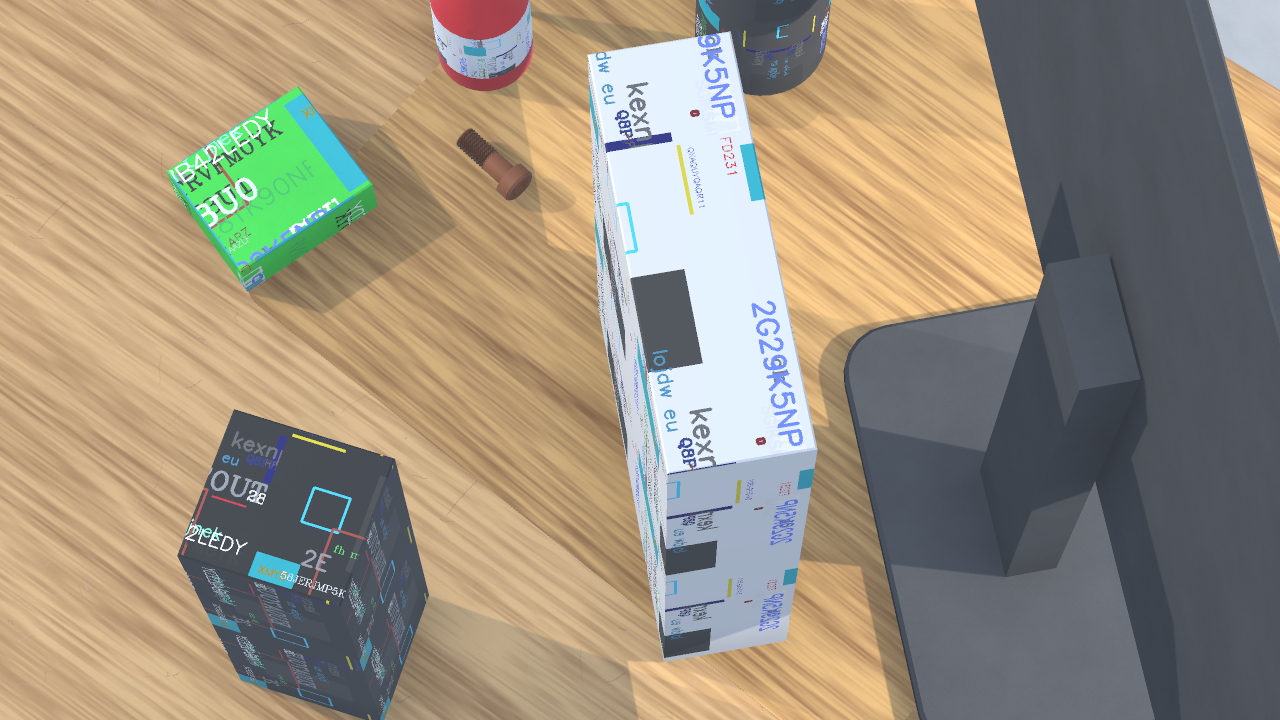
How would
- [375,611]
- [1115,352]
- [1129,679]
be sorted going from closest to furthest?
[1115,352]
[375,611]
[1129,679]

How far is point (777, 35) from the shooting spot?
1502mm

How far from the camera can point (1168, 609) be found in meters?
1.25

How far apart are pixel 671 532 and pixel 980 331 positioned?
0.30m

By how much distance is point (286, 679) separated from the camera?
1.43 metres

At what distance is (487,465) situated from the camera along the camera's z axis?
4.941 ft

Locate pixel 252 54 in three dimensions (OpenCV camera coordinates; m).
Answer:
(-0.199, -0.157, 1.582)

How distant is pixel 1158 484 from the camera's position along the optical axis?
1232 mm

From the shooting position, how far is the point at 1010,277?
60.58 inches

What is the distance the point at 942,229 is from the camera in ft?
5.08

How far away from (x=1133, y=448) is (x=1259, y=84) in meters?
0.37

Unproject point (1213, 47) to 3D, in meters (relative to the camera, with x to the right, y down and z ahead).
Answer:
(0.196, -0.107, 1.051)

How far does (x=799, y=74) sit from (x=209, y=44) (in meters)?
0.30

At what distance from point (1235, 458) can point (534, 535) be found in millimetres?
476

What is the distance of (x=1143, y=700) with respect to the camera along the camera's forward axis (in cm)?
145.5

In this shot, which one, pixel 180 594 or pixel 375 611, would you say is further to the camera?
pixel 180 594

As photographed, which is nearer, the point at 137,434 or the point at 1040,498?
the point at 1040,498

